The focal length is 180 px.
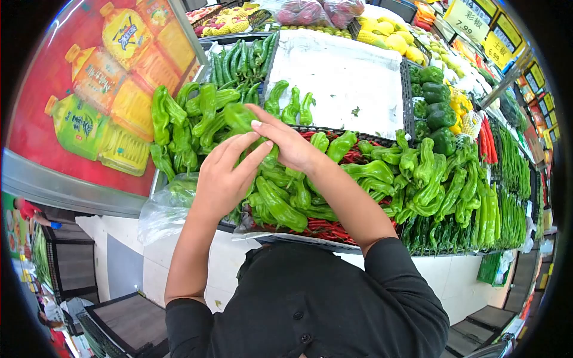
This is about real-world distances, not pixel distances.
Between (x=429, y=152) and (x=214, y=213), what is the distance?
0.497 meters

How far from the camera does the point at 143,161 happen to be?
375 mm

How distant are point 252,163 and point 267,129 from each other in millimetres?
58

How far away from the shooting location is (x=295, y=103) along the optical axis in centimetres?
57.4

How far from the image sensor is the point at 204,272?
31.3 centimetres

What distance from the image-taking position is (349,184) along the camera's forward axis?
300mm

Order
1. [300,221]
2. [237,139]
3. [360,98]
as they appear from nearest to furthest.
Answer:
1. [237,139]
2. [300,221]
3. [360,98]

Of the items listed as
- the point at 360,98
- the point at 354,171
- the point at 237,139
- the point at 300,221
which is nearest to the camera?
the point at 237,139

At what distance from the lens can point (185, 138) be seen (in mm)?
376

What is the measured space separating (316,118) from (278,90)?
0.548 feet

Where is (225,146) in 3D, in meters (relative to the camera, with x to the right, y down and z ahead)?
(-0.082, -0.053, 0.244)

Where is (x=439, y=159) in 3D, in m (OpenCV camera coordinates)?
(0.426, -0.067, 0.368)

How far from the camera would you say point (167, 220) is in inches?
13.41

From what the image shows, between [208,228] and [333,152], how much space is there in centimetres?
33.5

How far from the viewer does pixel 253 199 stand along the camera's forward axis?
47.9 centimetres

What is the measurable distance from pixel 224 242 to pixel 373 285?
1.369 meters

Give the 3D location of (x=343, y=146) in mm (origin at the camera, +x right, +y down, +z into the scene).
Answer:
(155, -98, 453)

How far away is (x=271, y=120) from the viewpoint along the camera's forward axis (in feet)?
0.941

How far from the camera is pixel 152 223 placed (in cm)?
33.6

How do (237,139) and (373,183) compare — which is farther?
(373,183)

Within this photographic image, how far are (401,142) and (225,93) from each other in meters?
0.515

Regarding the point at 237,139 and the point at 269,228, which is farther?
the point at 269,228

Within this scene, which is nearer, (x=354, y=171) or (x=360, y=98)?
(x=354, y=171)
